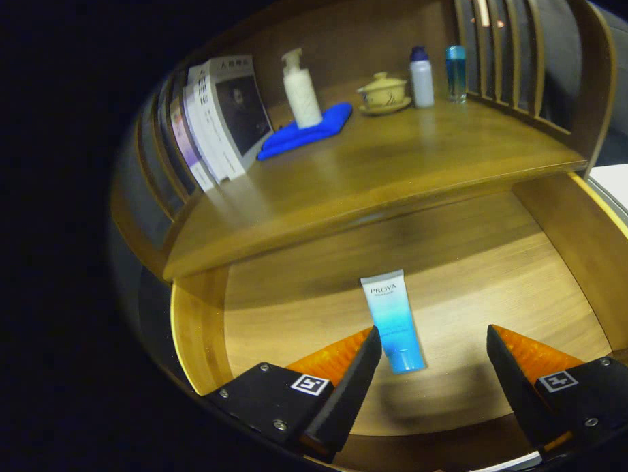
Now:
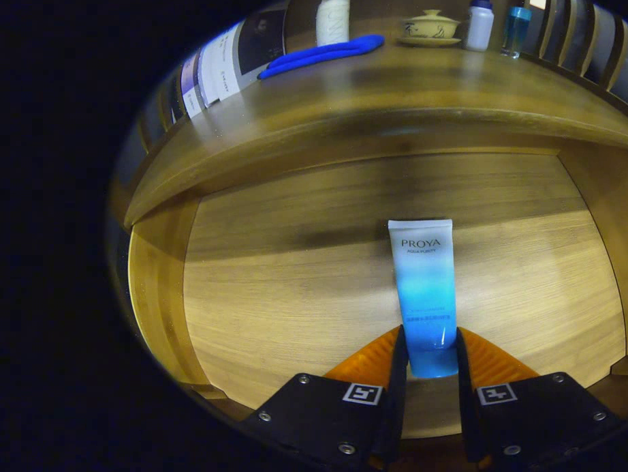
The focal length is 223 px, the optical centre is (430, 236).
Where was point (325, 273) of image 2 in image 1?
[338, 311]
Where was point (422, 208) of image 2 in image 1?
[398, 258]
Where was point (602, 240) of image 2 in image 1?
[559, 254]
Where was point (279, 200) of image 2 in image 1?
[297, 261]
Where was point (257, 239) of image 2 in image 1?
[285, 291]
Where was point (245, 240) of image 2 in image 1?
[275, 292]
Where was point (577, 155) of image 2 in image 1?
[523, 187]
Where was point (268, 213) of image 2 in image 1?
[290, 271]
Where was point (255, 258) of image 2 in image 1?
[284, 304]
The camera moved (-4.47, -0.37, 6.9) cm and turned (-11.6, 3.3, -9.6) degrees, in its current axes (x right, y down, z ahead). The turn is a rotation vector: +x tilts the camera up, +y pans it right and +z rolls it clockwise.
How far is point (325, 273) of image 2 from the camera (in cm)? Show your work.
Match in image 1: (338, 311)
Lens distortion: too large to triangulate
Estimated depth ≈ 16.7 cm
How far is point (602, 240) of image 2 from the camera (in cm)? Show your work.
Match in image 1: (559, 254)
Lens distortion: too large to triangulate
Estimated depth ≈ 19.9 cm
